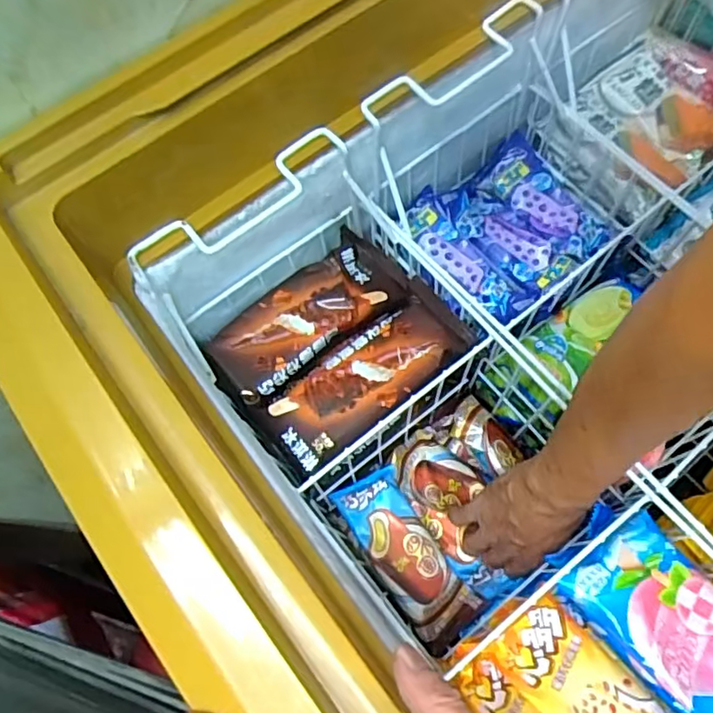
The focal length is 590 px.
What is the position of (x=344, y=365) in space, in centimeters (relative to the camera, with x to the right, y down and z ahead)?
(-1.0, 0.8, 51.6)

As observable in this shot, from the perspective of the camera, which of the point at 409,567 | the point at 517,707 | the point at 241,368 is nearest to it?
the point at 517,707

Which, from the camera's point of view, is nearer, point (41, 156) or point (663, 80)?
point (41, 156)

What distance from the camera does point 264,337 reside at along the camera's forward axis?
0.538 metres

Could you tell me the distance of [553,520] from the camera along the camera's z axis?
1.586 ft

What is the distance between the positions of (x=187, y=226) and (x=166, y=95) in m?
0.096

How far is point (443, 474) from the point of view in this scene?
1.972 ft

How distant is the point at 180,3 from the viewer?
1.285ft

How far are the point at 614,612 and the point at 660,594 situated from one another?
0.038 metres

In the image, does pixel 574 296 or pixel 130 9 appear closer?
pixel 130 9

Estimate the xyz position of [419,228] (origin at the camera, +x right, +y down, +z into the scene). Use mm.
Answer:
(64, -129, 595)

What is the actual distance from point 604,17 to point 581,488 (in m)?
0.478

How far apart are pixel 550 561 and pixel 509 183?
14.89 inches

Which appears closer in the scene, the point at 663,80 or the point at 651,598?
the point at 651,598

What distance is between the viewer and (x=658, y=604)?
0.431 meters

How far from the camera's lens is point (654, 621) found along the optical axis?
1.397 feet

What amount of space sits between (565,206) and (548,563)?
352 millimetres

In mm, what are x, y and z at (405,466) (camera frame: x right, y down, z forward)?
(51, 115, 616)

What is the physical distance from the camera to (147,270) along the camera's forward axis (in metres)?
0.443

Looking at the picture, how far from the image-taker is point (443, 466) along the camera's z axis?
0.596m

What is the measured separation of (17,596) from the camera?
0.598 metres

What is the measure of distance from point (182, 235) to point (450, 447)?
0.354m

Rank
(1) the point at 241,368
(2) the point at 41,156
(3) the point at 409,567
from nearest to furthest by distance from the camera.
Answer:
(2) the point at 41,156 < (1) the point at 241,368 < (3) the point at 409,567
